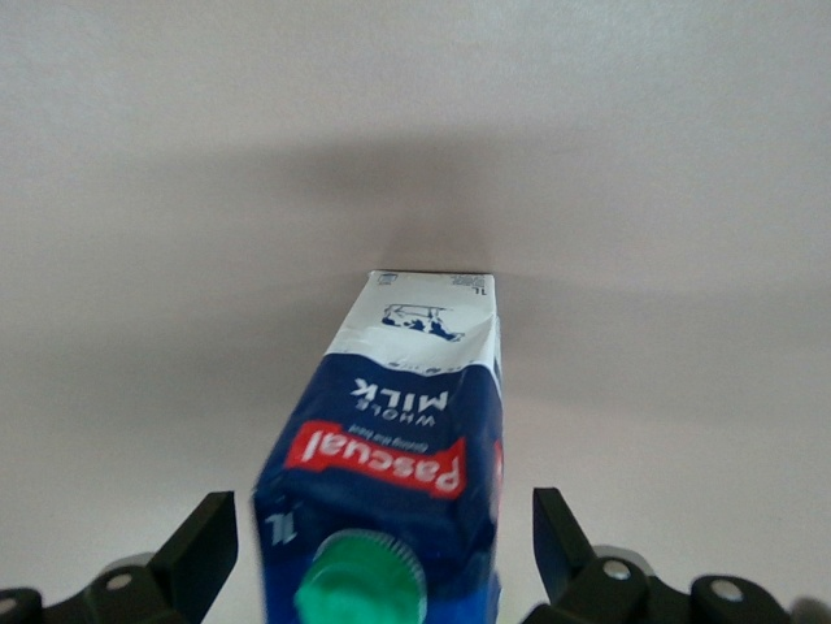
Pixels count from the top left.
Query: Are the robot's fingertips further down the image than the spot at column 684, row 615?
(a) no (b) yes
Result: a
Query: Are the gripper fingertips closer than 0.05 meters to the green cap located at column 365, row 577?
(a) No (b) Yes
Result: b
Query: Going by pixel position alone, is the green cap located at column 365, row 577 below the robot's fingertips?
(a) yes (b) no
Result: a
